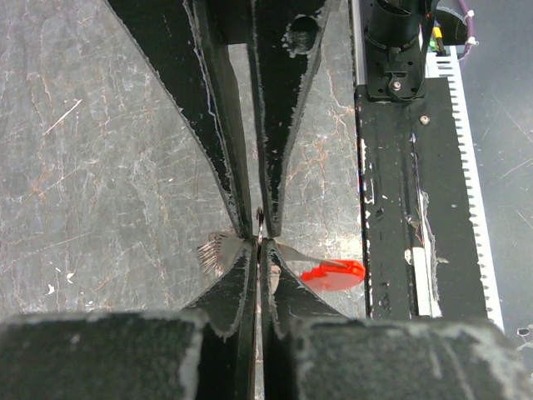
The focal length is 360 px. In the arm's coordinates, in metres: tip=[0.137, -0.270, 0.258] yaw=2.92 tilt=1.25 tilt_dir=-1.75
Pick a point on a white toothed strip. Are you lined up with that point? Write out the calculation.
White toothed strip: pixel (445, 68)
Going straight down, the gripper lands at: (292, 301)
Gap right in the picture ~ 0.204 m
Gap up in the picture ~ 0.282 m
Picture right, in the arm's axes = (cos(yaw), sin(yaw)) = (cos(2.92), sin(2.92)) = (-0.976, 0.220)
Picture up, in the arm's axes = (-sin(yaw), cos(yaw)) = (-0.220, -0.976)
Move = gap right * picture right + gap up * picture up = 0.204 * (-0.976, 0.220) + 0.282 * (-0.220, -0.976) = (-0.261, -0.230) m
Goal = tip + move = (0.137, -0.270) + (-0.261, -0.230) = (-0.124, -0.500) m
Length of the move = sqrt((-0.261)**2 + (-0.230)**2) = 0.348 m
Lined up (within 0.02 m)? 0.348 >= 0.02, so no
